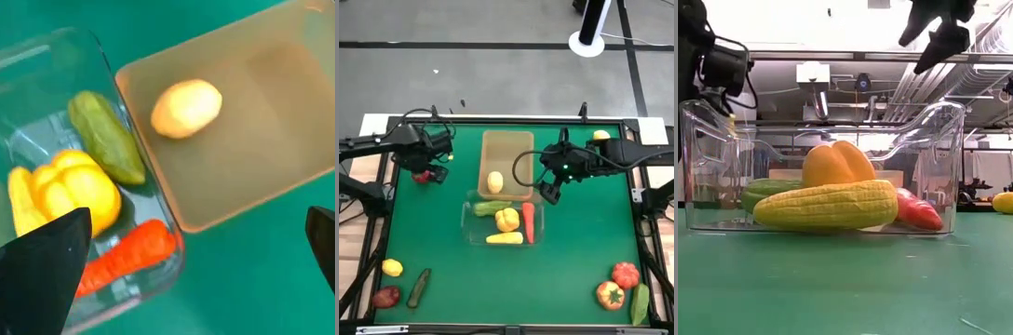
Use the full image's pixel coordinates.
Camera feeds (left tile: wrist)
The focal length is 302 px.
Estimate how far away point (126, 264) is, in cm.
28.9
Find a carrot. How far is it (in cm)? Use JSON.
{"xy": [138, 251], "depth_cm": 28.7}
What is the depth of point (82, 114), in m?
0.32
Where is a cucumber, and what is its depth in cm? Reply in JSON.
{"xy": [105, 140], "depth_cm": 30.7}
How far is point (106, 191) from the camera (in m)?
0.27
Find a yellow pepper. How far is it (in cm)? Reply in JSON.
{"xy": [74, 190], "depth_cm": 26.1}
